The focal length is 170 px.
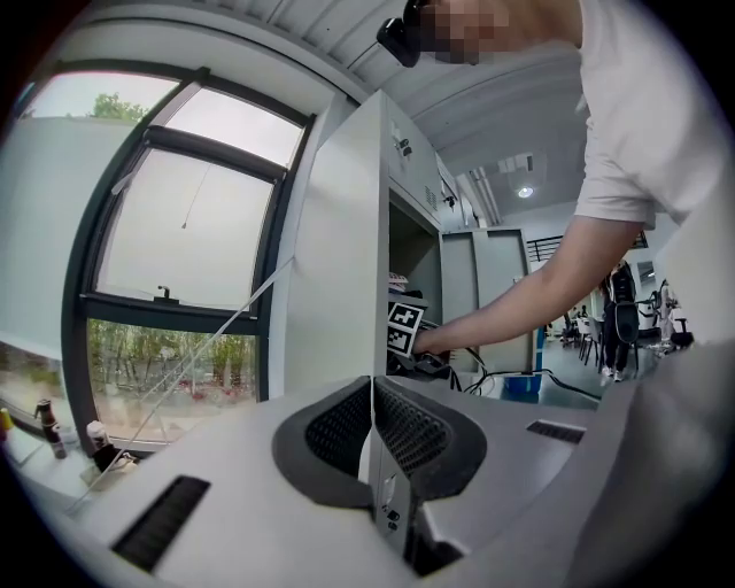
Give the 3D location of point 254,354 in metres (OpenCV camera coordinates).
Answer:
(-0.565, 0.302, 0.735)

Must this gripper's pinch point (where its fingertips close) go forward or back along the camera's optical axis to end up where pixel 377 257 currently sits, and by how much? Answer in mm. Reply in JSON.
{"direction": "forward", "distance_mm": 170}

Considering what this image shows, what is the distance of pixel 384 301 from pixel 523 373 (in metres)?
0.434

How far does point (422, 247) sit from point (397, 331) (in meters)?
0.337

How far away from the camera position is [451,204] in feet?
1.791

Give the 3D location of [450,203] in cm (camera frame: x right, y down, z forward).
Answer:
(29.1, -32.0, 54.8)

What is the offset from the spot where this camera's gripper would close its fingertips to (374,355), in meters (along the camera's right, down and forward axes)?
(0.001, 0.042, 0.146)

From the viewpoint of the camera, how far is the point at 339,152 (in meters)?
0.471

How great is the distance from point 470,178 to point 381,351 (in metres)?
5.736

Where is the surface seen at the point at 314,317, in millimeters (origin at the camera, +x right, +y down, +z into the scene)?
(-135, 60, 409)

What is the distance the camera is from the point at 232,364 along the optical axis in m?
0.668

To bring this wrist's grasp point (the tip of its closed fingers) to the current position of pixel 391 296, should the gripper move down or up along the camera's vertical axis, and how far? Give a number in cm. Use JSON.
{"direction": "up", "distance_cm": 4.5}

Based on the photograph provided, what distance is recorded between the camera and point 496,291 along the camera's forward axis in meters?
0.416

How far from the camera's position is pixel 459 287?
0.460 m

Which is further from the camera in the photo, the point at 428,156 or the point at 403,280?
the point at 428,156

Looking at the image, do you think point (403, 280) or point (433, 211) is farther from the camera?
point (433, 211)

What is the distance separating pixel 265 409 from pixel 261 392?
0.849m

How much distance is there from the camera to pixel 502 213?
4800 mm

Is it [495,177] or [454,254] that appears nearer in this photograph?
[454,254]

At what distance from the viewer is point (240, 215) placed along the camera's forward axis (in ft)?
2.301

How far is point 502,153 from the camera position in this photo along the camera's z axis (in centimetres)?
113.2

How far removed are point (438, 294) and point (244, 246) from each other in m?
0.875

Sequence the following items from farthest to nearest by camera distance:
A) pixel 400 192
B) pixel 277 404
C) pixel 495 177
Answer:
pixel 495 177 → pixel 400 192 → pixel 277 404

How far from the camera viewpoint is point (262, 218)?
784 millimetres

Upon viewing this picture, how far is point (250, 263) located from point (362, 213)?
70.3 cm

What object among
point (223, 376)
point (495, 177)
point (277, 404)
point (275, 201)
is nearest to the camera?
point (277, 404)

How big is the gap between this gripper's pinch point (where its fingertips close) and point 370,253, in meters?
0.220
